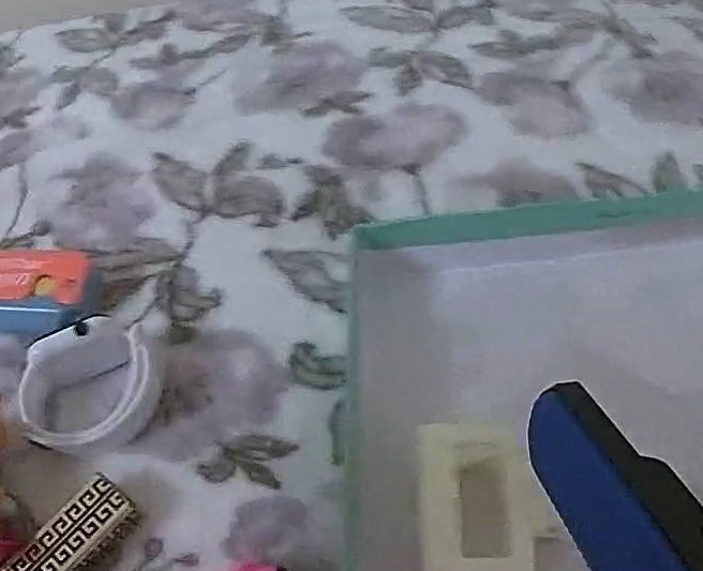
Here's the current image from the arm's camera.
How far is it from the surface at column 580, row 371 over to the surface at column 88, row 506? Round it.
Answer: A string stretched from the surface at column 580, row 371 to the surface at column 88, row 506 would measure 18 cm.
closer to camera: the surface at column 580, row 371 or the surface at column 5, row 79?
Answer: When the surface at column 580, row 371 and the surface at column 5, row 79 are compared by distance to the camera, the closer is the surface at column 580, row 371.
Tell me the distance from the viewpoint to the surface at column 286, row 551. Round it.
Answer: The range from the camera to the surface at column 286, row 551 is 21 cm.
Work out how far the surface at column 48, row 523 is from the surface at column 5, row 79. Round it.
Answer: The real-world distance between the surface at column 48, row 523 and the surface at column 5, row 79 is approximately 33 cm.
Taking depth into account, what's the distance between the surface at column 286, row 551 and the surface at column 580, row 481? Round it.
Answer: The straight-line distance between the surface at column 286, row 551 and the surface at column 580, row 481 is 14 cm.
